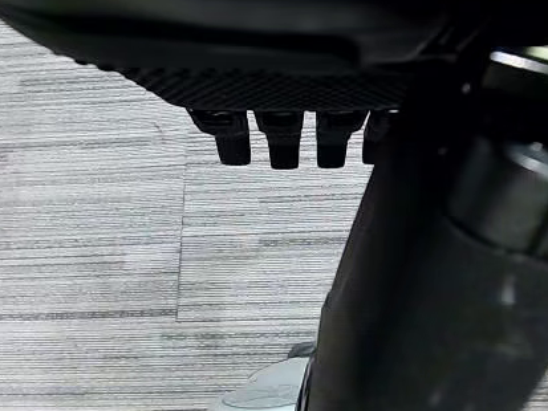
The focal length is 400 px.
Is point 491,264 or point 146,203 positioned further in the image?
point 146,203

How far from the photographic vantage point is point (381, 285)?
0.06m

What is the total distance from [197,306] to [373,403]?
596 millimetres

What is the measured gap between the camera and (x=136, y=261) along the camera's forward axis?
2.182 ft

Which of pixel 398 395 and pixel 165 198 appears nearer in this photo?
pixel 398 395

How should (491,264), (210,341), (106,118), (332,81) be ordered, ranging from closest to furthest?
(491,264) → (332,81) → (210,341) → (106,118)

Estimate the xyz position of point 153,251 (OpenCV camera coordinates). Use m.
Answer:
(-0.191, 0.074, 0.666)

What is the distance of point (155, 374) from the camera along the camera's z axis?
61.7 centimetres

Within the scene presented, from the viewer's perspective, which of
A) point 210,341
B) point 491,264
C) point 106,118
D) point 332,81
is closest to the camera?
point 491,264

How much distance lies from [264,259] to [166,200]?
0.635 feet

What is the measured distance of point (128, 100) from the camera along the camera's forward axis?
0.75m

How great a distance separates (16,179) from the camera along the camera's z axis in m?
0.74

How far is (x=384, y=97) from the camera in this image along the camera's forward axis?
0.08 m

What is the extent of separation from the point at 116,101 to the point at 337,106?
0.75 meters

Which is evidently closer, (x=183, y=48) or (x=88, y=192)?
(x=183, y=48)

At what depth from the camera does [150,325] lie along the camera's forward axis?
0.64 meters

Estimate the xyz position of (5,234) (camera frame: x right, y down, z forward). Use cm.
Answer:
(-44.0, 4.8, 71.0)

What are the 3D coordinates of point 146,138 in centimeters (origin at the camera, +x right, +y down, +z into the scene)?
(-21.9, -11.6, 72.5)

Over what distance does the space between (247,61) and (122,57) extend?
19 mm

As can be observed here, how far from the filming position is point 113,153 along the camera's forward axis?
2.381ft

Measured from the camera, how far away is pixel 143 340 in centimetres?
63.2

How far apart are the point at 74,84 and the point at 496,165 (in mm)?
859

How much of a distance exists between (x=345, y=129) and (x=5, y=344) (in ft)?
2.38
